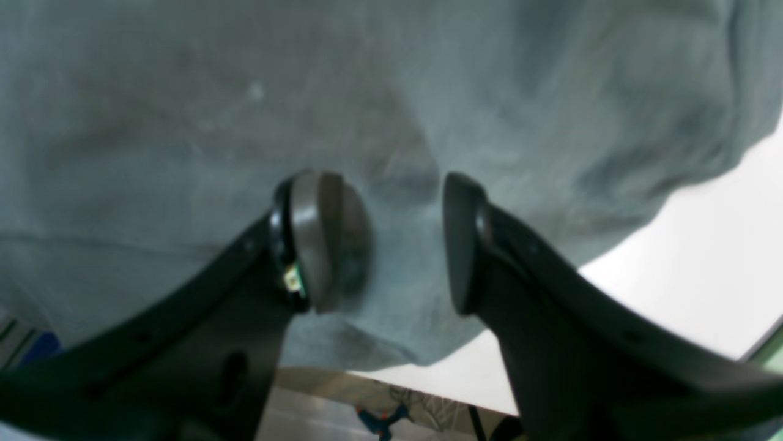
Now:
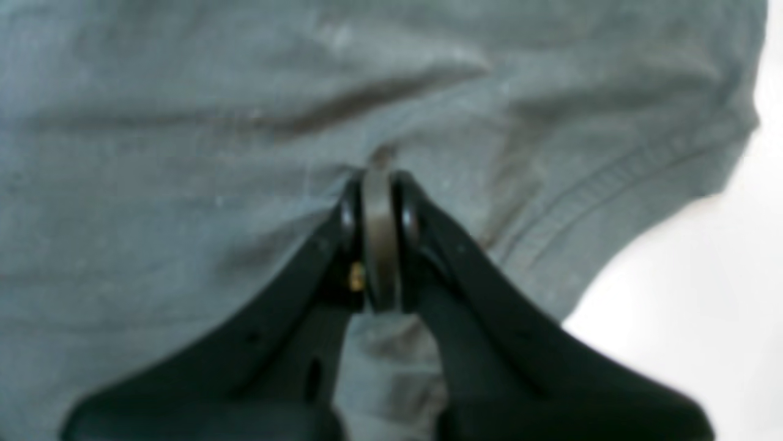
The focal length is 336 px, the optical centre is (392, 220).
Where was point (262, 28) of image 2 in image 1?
out of view
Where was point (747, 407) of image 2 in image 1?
out of view
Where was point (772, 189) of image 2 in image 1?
out of view
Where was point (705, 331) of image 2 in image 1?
out of view
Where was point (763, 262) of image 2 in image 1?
out of view
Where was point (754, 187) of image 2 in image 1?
out of view
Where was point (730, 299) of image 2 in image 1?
out of view
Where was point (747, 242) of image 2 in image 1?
out of view
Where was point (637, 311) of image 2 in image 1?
out of view
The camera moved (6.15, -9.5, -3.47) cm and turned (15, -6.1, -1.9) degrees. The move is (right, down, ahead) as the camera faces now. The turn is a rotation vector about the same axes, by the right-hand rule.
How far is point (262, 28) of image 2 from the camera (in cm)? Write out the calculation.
Same point in image 1: out of view, so can't triangulate
Depth by eye ≈ 10.1 cm
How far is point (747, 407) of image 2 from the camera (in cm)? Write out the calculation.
Same point in image 1: out of view, so can't triangulate
Depth by eye ≈ 13.8 cm
